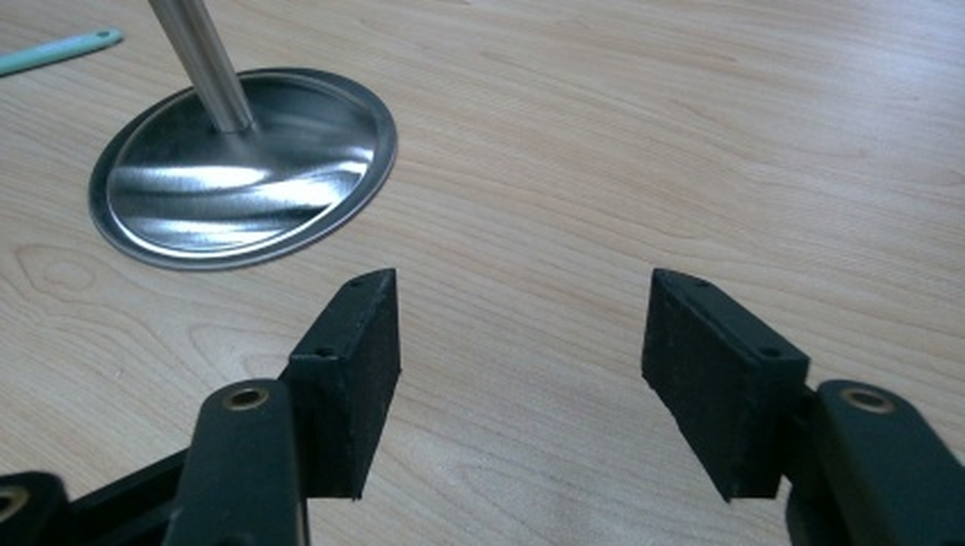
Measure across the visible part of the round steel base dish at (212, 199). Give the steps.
Real span ≈ 14.4 cm
Edge pixels: (91, 214), (395, 125)
Span in pixels = √((395 − 91)² + (214 − 125)²) = 317 px
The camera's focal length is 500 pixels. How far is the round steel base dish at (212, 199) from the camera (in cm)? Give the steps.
Depth = focal length × real span ÷ span in pixels = 500 × 14.4 ÷ 317 = 22.7 cm
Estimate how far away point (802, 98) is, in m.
0.272
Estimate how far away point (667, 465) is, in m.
0.157
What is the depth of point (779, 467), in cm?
7.4
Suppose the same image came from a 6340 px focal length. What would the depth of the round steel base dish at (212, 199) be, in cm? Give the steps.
Depth = focal length × real span ÷ span in pixels = 6340 × 14.4 ÷ 317 = 288.0 cm
